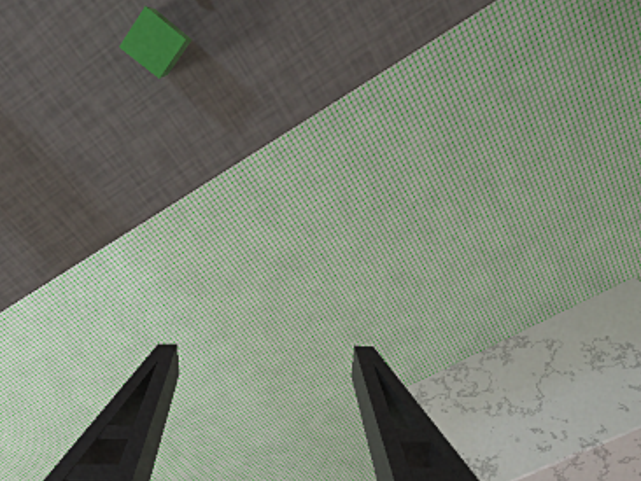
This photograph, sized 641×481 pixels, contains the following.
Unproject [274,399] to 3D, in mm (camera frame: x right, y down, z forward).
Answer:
(-144, 484, 1388)

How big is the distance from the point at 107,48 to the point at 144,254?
0.876m

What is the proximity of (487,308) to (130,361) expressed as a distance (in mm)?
1027

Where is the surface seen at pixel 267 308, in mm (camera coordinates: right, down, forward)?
(-150, 188, 1253)

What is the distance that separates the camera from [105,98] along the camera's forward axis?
350mm

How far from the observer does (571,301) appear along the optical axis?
136.8 centimetres

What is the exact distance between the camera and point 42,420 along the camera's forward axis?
1316 mm

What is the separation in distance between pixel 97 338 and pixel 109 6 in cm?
111.0

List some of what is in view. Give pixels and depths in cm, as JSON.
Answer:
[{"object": "block", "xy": [154, 42], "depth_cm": 30.9}]

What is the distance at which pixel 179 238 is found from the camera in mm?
1136

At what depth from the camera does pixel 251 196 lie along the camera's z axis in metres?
1.116

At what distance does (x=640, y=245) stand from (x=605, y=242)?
100mm

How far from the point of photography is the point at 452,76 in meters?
1.064

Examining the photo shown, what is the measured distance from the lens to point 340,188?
3.733 ft

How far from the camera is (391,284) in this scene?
1271 mm
